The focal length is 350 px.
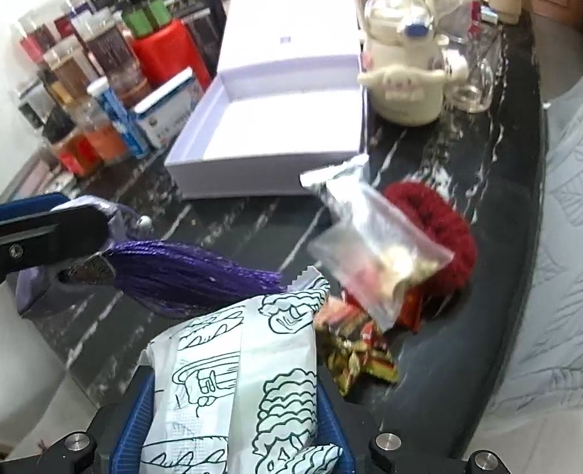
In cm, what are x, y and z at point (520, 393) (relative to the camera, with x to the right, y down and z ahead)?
(25.5, 15.2, 28.6)

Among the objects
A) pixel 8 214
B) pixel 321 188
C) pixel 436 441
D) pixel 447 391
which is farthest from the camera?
pixel 321 188

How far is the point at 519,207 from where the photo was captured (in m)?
0.31

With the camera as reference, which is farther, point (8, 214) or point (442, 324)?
point (442, 324)

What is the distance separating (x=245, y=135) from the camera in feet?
1.53

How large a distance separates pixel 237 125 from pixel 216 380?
45.2cm

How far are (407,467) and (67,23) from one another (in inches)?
30.51

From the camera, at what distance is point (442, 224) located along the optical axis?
0.874ft

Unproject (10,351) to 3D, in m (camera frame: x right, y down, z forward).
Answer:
(-0.645, 0.250, 0.577)

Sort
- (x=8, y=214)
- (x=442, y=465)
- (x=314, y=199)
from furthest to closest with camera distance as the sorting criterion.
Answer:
(x=314, y=199) → (x=8, y=214) → (x=442, y=465)

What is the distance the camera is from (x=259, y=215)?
14.77 inches

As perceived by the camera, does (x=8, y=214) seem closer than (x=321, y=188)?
Yes

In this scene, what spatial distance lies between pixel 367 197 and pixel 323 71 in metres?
0.29

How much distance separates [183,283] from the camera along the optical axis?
127 mm

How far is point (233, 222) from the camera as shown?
0.38 m

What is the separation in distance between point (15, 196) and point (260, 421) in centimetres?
62.2

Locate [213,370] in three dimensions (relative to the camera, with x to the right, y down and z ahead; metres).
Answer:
(-0.021, 0.037, 0.090)

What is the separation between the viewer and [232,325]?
0.339 ft

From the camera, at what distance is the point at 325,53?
453 mm

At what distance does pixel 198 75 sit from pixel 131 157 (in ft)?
0.60

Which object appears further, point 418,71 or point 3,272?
point 418,71

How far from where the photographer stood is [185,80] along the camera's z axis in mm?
491

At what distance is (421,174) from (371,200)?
0.421 feet
